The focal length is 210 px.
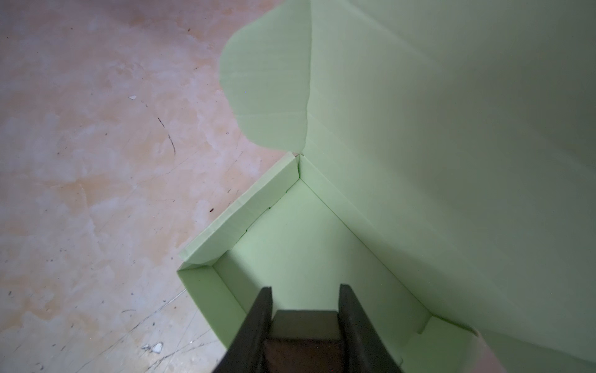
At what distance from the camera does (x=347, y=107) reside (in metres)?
0.078

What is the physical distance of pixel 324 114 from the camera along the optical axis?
9.6cm

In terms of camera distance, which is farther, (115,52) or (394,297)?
(115,52)

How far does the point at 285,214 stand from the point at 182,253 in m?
0.080

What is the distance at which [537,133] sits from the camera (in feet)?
0.136

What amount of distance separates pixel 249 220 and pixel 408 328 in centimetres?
14.1

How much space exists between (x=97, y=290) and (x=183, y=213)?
0.269ft

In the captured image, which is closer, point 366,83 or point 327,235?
point 366,83

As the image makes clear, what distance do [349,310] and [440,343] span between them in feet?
0.351

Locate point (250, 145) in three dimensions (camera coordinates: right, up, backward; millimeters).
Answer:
(-50, 33, -204)

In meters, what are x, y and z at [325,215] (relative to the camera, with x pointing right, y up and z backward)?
(0.020, -0.027, -0.181)

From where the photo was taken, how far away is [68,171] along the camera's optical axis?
198 millimetres

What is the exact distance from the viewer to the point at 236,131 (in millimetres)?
209

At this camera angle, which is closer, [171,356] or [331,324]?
[331,324]

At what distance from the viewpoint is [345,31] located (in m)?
0.061

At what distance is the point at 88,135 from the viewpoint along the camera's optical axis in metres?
0.210

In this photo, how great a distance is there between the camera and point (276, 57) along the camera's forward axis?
0.254 ft
